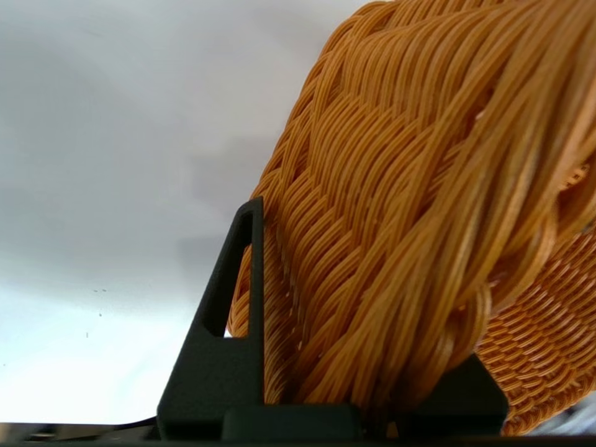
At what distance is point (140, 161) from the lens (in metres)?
0.202

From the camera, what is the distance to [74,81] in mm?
169

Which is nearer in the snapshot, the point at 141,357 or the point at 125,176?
the point at 125,176

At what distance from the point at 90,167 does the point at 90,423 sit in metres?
0.198

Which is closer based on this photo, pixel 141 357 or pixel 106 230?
pixel 106 230

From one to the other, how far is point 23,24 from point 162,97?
0.060 metres

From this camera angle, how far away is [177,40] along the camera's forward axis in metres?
0.182

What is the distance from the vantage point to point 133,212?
0.214 metres

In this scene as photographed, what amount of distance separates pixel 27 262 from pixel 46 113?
0.260 feet

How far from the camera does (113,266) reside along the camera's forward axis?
224mm

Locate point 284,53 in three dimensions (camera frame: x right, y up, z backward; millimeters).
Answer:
(-8, 90, -213)

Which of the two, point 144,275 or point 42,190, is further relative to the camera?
point 144,275

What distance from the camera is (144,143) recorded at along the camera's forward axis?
19.8 cm

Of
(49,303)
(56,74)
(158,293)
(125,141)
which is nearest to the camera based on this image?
(56,74)

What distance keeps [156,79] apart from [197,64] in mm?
21

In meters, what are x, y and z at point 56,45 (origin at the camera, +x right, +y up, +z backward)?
(-0.099, 0.073, -0.159)

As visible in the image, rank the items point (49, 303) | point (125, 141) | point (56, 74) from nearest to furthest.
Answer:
1. point (56, 74)
2. point (125, 141)
3. point (49, 303)

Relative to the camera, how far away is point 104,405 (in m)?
0.276

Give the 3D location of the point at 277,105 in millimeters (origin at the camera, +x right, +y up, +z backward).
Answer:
(-12, 66, -227)

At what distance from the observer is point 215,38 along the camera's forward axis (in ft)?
0.627

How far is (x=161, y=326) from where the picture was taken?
0.266 m

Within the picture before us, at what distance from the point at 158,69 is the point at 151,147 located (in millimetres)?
38

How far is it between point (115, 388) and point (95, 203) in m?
0.148
